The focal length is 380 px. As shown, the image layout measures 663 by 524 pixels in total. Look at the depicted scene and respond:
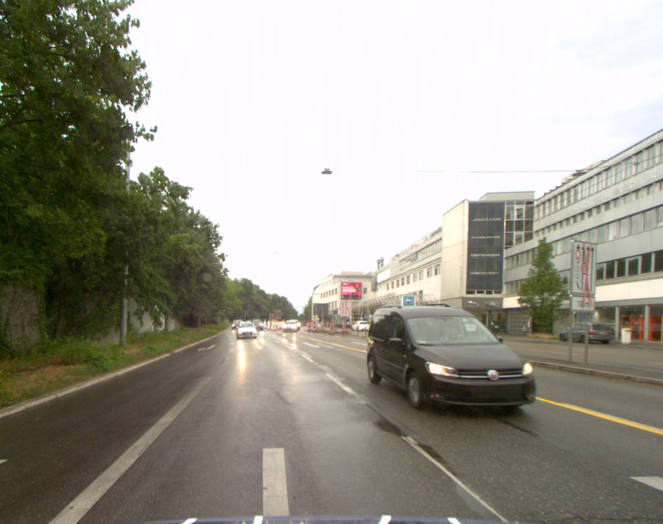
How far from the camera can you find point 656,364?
15792mm

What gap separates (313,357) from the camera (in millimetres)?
16167

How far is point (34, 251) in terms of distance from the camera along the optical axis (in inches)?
301

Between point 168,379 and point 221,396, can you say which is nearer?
point 221,396

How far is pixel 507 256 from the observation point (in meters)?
59.7

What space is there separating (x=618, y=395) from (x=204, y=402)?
8.63m

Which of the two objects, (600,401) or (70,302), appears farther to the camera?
(70,302)

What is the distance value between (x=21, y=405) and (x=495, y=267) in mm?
60419

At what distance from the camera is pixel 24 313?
11.3 m

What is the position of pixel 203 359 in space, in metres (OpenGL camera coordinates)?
(-5.66, -4.22, -15.53)

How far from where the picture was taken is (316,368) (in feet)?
40.5

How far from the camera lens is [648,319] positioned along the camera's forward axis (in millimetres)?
35156

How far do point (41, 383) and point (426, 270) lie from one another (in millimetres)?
72115

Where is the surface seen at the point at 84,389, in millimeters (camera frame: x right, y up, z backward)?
(-6220, -3129, -8171)

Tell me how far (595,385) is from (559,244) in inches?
1687

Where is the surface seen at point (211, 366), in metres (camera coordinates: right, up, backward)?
(-4.54, -3.84, -13.19)

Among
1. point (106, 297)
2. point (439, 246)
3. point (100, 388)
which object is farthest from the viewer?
point (439, 246)

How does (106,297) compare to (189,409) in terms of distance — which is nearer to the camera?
(189,409)

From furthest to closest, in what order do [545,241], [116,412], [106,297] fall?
[545,241] → [106,297] → [116,412]

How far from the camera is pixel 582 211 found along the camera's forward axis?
168 ft

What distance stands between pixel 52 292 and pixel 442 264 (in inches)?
2418

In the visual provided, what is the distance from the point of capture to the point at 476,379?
20.0 ft

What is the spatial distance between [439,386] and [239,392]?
454cm
